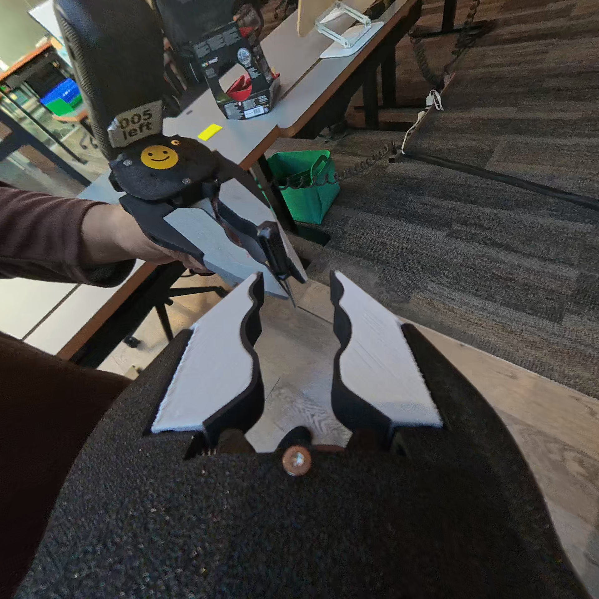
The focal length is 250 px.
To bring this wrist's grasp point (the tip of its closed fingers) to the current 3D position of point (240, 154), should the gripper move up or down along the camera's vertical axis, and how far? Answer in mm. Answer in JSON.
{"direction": "up", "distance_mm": 422}

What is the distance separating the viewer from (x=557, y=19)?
175.1 centimetres

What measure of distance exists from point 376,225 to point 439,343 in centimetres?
71.5

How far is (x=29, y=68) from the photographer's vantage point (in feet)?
9.572

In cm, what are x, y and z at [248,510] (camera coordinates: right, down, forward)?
(-0.9, 3.8, 4.5)

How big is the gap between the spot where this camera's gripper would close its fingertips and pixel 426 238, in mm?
1298

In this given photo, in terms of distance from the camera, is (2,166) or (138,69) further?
(2,166)

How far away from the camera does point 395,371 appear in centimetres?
7.7

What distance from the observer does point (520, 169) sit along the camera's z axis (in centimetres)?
126.6

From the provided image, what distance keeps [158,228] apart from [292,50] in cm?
145.1

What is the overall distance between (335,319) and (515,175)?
169.0 cm

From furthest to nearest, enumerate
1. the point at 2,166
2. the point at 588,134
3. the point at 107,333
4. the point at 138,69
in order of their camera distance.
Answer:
the point at 2,166 > the point at 588,134 > the point at 107,333 > the point at 138,69

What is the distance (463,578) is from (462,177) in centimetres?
172.7

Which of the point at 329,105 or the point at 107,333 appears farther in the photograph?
the point at 329,105

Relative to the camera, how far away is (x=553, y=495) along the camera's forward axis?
709mm

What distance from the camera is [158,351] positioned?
1456 millimetres

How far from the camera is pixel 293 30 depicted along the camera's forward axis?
1274 millimetres

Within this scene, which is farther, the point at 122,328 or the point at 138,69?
the point at 122,328

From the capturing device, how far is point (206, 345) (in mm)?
85

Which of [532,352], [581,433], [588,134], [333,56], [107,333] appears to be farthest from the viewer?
[588,134]

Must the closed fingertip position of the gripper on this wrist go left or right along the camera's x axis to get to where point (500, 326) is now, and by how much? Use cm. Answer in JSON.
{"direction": "right", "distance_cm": 76.6}

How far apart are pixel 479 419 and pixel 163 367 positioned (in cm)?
8.8

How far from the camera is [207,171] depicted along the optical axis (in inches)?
7.63

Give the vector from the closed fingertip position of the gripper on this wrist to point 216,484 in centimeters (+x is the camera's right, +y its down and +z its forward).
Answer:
(-1.6, 4.9, -10.5)

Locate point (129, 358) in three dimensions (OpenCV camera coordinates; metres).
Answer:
(-1.019, 0.355, 1.503)

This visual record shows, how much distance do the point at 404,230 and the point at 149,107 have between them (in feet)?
4.383

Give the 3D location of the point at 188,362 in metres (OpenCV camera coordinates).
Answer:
(-0.035, 0.020, 0.079)
